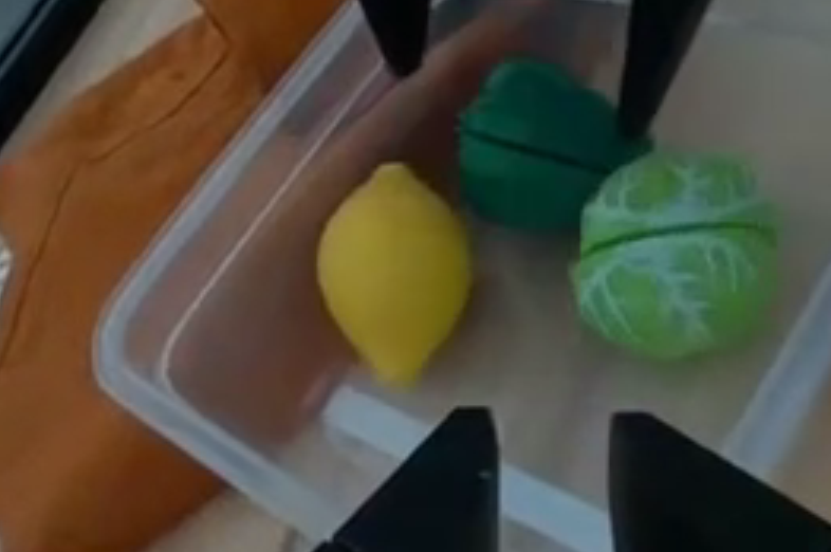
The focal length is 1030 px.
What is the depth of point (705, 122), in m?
0.313
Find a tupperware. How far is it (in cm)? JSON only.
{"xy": [829, 74], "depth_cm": 30.5}
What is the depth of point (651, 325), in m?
0.246
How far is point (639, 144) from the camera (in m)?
0.279
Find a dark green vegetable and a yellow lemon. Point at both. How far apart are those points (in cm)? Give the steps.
Dark green vegetable: at (540, 147), depth ~ 27.7 cm
Yellow lemon: at (394, 242), depth ~ 27.9 cm
Offset in the image plane ~ 4.7 cm
Depth offset = 27.9 - 27.7 = 0.2 cm
Total distance = sqrt(offset in the image plane**2 + depth offset**2) = sqrt(4.7**2 + 0.2**2) = 4.7 cm
